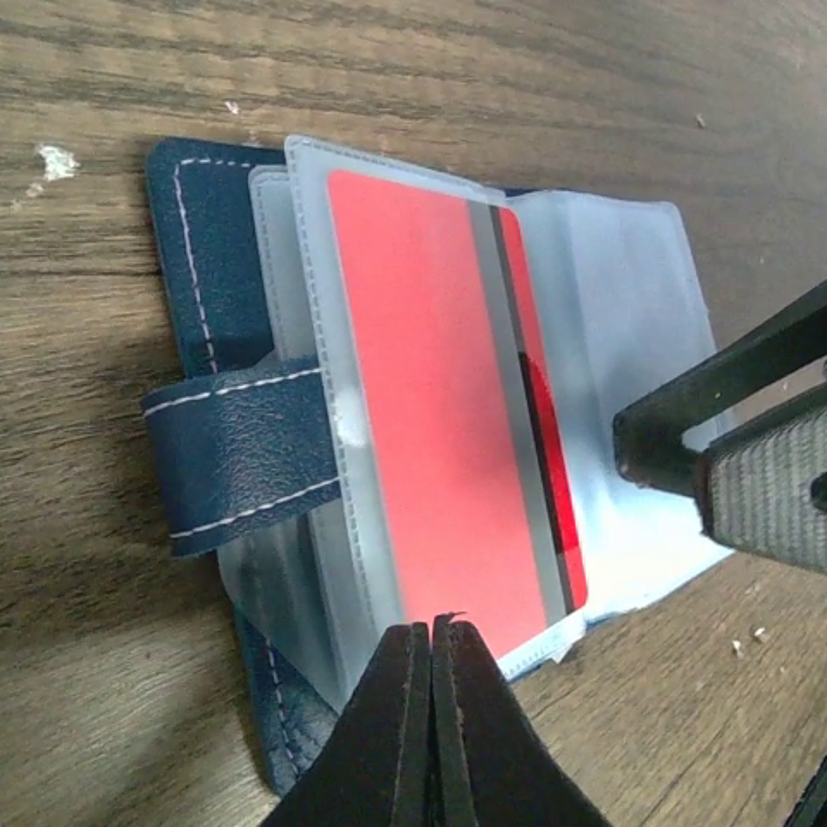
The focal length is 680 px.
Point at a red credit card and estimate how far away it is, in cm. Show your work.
Position in the image: (433, 262)
Edge pixels: (419, 189), (504, 653)
Size in pixels = sqrt((504 - 419)**2 + (653 - 189)**2) = 472 px
True size ~ 8.5 cm
Distance from the camera = focal length * true size / size in pixels = 680 * 8.5 / 472 = 12.2 cm
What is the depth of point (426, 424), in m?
0.114
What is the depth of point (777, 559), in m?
0.103
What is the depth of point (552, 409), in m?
0.142
